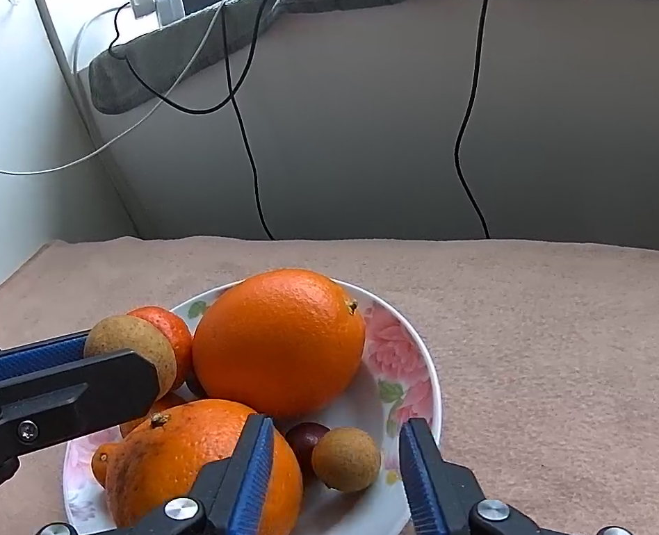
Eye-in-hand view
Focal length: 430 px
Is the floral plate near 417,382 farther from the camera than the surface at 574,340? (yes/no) No.
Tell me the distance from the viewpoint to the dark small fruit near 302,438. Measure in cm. Maybe 15.9 centimetres.
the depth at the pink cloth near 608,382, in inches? About 6.7 inches.
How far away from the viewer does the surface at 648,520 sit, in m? It's roughly 0.112 metres from the lens.
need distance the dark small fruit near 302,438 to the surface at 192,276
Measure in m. Best guess: 0.196 metres.
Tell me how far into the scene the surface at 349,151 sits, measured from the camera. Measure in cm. About 41.2 centimetres.
